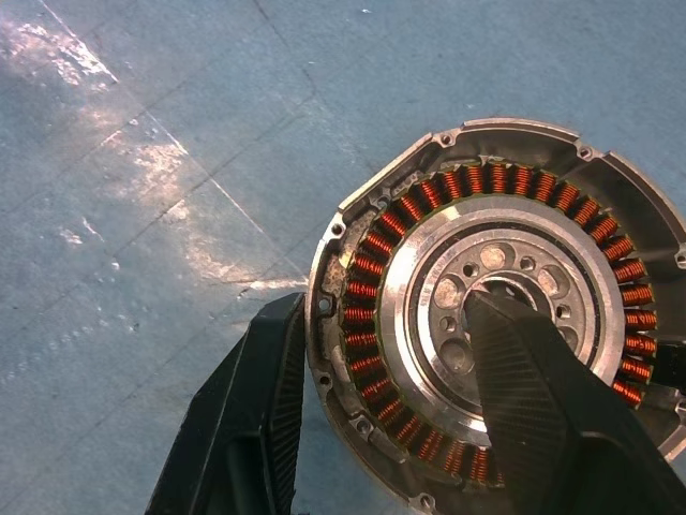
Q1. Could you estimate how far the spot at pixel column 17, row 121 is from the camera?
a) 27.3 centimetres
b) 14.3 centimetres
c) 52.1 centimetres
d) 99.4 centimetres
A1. b

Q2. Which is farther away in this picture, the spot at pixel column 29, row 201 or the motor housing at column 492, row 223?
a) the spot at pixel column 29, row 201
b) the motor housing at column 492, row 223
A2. a

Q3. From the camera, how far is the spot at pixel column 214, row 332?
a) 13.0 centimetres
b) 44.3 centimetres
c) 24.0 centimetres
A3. a

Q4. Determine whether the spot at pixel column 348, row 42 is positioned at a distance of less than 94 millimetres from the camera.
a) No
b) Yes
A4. a

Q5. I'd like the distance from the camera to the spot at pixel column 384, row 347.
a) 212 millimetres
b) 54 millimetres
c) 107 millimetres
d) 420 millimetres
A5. c

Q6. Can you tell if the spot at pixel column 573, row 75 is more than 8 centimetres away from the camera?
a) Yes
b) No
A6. a

